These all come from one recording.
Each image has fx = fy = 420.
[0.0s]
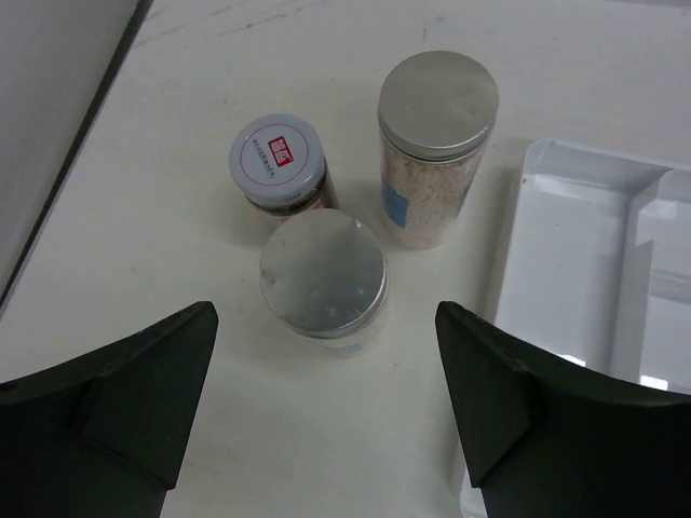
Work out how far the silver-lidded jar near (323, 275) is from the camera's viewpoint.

~18.4 cm

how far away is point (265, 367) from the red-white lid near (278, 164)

~15.6 cm

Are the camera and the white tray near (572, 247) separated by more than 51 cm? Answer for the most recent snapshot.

no

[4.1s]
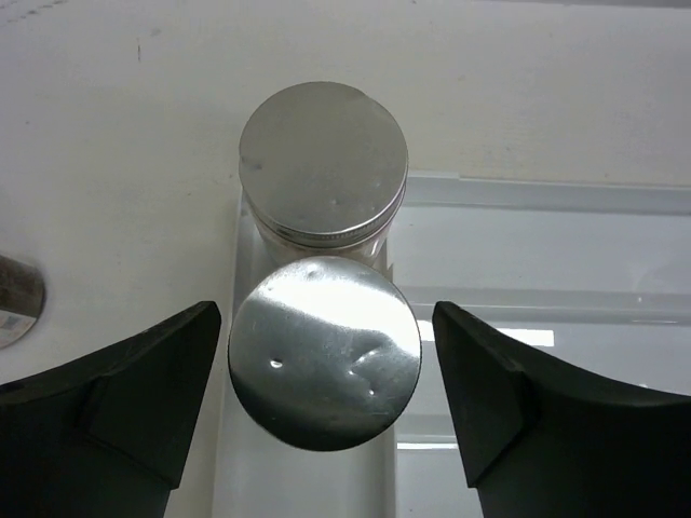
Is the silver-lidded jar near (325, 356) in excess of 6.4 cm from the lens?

yes

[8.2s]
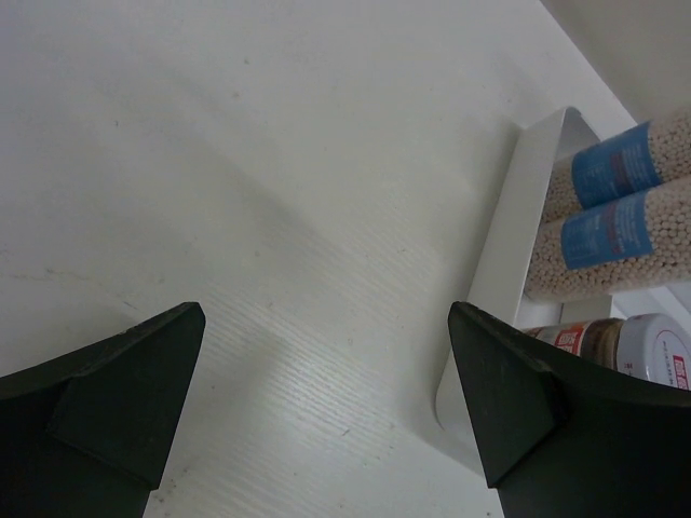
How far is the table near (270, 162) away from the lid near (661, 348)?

~21.5 cm

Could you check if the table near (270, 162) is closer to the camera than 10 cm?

no

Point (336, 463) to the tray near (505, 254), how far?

~16.4 cm

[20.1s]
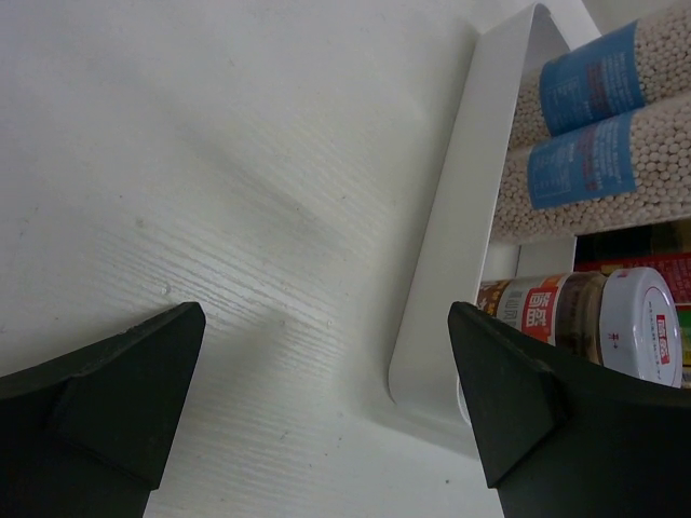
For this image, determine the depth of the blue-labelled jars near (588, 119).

~23.7 cm

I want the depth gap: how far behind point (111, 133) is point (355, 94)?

~7.4 cm

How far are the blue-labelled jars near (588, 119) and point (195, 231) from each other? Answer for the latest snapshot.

~22.3 cm

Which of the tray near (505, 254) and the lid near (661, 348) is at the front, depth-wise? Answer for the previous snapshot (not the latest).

the lid

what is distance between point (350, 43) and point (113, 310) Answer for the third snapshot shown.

~22.3 cm

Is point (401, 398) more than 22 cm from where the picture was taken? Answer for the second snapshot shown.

no

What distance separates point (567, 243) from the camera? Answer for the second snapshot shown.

~29.5 cm

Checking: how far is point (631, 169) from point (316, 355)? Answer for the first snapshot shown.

~26.9 cm

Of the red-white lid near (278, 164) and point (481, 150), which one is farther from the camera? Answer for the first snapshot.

the red-white lid near (278, 164)

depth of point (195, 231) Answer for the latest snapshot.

~15.9 cm

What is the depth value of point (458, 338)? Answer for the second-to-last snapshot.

~14.0 cm

